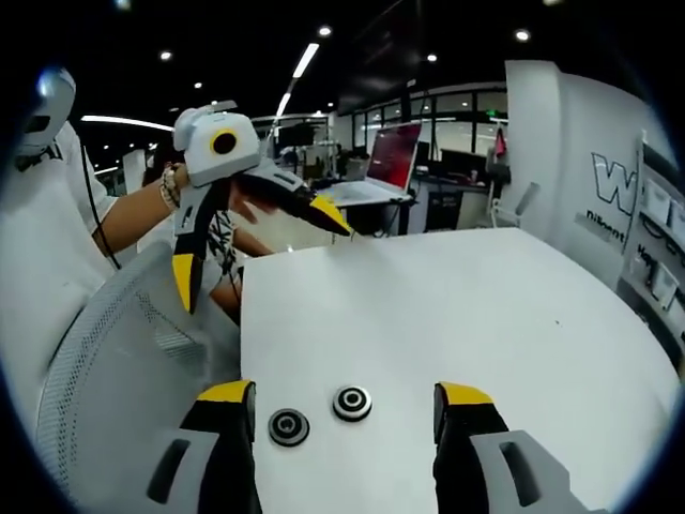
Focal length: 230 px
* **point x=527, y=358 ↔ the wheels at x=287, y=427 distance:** 366 mm.
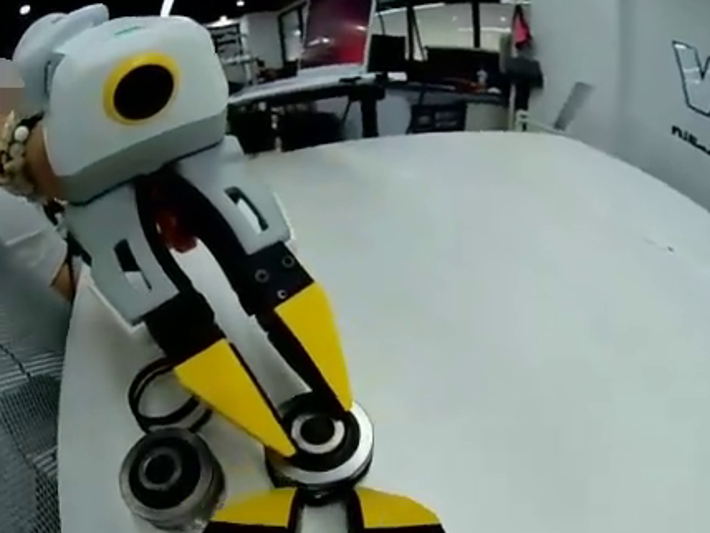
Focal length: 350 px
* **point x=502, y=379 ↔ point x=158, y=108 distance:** 193 mm.
